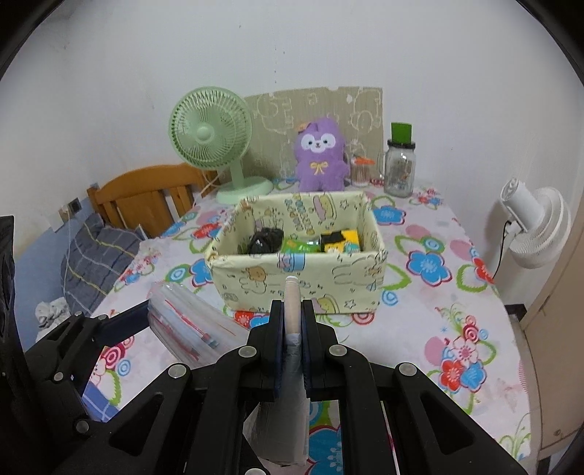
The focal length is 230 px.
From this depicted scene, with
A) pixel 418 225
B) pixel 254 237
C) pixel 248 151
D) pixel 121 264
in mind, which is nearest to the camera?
pixel 254 237

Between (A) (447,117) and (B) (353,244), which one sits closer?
(B) (353,244)

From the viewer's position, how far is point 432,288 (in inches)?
10.83

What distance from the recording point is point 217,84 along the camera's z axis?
1.789 ft

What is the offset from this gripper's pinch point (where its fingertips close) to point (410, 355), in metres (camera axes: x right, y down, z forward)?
(0.135, 0.082, 0.079)

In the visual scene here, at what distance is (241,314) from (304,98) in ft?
1.938

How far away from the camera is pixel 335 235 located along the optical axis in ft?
0.950

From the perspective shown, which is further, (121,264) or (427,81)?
(121,264)

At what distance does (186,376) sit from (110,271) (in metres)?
0.987

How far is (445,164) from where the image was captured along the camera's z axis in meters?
0.541

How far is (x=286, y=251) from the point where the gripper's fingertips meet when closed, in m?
0.169

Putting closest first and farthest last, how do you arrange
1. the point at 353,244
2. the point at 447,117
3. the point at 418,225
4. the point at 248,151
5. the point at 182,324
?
the point at 182,324
the point at 353,244
the point at 418,225
the point at 447,117
the point at 248,151

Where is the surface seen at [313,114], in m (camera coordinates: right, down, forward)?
(0.068, -0.394, 0.566)

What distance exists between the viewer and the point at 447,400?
47 millimetres

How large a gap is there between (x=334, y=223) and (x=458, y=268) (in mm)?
229

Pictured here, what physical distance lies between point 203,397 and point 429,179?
0.757 meters

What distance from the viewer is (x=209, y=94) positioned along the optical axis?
38.6cm

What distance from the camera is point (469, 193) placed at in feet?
1.843

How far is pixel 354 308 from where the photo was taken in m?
0.257

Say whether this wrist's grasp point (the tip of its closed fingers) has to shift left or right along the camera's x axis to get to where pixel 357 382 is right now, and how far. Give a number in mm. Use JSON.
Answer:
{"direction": "right", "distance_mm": 20}

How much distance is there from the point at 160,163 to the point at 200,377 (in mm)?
936

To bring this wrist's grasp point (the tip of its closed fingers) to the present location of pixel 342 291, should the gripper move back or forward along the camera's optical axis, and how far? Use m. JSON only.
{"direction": "forward", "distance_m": 0.110}

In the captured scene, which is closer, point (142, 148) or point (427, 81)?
point (427, 81)

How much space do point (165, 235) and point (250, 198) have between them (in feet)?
0.986

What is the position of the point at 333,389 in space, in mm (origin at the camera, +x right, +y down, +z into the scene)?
(15, 47, 65)

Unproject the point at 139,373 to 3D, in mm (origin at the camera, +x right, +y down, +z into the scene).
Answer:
(-200, 164, 216)

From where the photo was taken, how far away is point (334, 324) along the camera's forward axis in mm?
261
